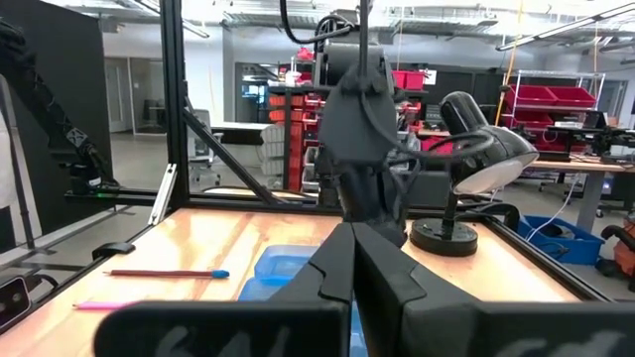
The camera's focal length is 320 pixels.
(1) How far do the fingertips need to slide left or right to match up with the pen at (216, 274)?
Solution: 161 mm to the left.
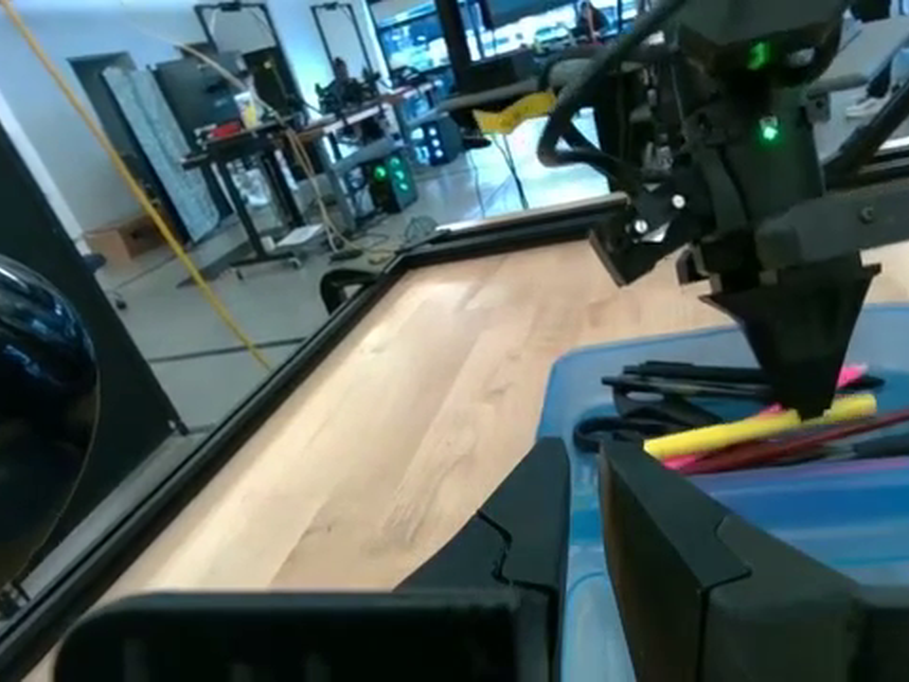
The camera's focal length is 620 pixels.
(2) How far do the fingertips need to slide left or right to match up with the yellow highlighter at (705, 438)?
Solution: 85 mm to the right.
